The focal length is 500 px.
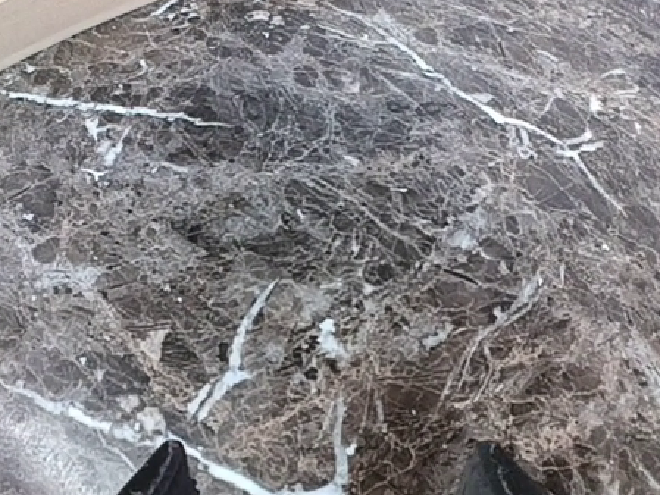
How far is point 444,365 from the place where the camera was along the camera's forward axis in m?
0.209

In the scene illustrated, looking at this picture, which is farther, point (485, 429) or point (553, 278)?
point (553, 278)

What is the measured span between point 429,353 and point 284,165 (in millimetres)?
119

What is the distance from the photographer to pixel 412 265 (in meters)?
0.230

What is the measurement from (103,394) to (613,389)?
23.3cm

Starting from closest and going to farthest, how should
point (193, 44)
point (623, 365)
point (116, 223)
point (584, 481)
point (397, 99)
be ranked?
point (584, 481)
point (623, 365)
point (116, 223)
point (397, 99)
point (193, 44)

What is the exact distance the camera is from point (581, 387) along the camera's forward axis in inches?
7.94

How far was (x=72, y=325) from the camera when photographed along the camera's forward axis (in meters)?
0.219

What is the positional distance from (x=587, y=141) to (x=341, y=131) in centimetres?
14.2

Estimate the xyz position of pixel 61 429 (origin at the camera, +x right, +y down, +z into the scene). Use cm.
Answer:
(-12.3, 8.2, 19.7)

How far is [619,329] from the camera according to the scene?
0.697 feet

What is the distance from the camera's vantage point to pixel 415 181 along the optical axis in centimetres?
24.9

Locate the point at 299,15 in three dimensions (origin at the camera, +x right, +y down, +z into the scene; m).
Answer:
(-0.020, -0.154, 0.310)

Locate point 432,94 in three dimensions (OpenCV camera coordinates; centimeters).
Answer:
(5.9, -8.8, 27.6)

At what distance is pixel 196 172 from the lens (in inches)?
10.04

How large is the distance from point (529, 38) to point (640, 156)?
0.107m

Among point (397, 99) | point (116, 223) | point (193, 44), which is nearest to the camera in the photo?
point (116, 223)

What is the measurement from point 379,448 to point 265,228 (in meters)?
0.114

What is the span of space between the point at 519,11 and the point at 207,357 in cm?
30.3

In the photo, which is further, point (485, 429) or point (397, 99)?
point (397, 99)

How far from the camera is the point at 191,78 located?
0.939 ft

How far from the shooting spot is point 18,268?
23.3 centimetres

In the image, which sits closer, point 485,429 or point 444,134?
point 485,429
